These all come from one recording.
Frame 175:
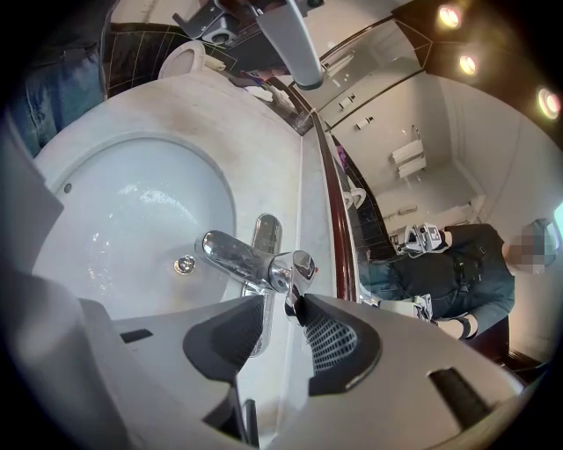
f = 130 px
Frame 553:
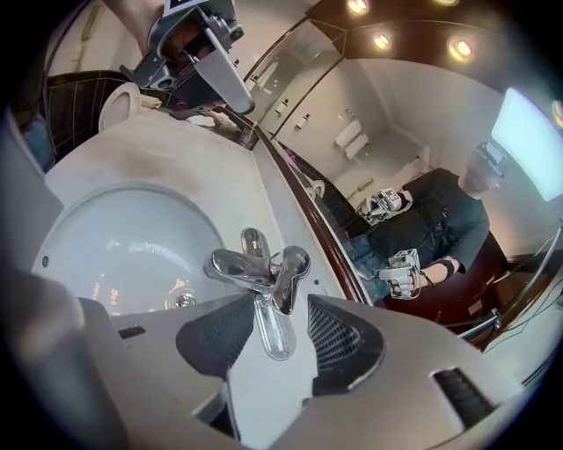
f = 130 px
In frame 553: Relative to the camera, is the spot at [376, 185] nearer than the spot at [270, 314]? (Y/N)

N.

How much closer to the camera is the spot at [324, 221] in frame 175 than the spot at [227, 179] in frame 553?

0.092 meters.

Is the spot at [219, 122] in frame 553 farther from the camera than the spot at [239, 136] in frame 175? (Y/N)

Y.

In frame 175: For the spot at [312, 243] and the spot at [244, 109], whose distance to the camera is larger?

The spot at [244, 109].

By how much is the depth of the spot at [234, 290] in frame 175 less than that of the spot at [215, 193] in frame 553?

0.122 meters.

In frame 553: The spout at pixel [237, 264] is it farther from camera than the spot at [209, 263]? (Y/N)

Y.

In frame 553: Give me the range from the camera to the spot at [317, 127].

Approximately 1.180 meters.

